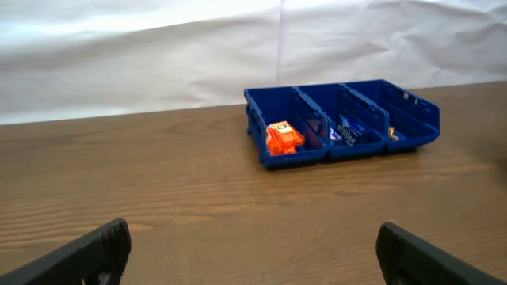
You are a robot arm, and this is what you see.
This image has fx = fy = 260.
how much do we shift the wrist sideways to center the fingers on the blue tray located at (x=372, y=113) 18.4 centimetres right
Right or left: which way to slide the gripper toward the orange candy? Right
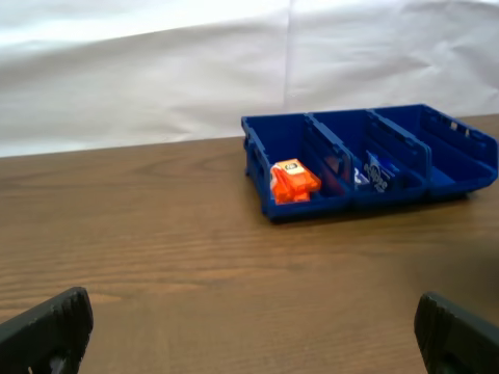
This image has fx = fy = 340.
how much do we shift the wrist sideways to center the fingers on the orange candy located at (x=296, y=182) 4.2 centimetres right
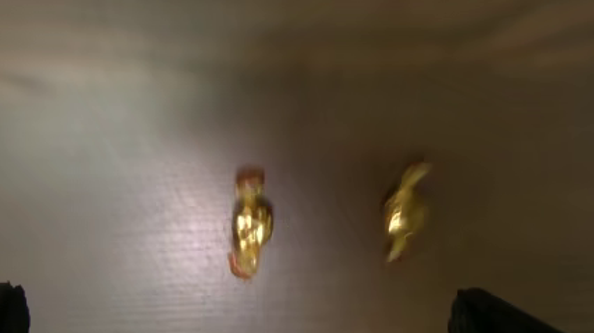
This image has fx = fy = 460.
how much do we shift the wrist sideways to center the fingers on the gold candy located at (x=253, y=212) 0.3 centimetres right
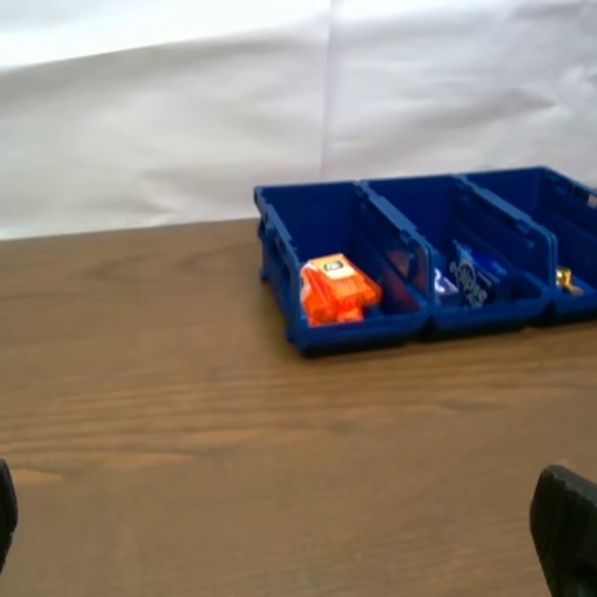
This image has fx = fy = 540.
how much do we shift the wrist sideways to center the fingers on the blue pack located at (x=499, y=249) 17.7 centimetres right
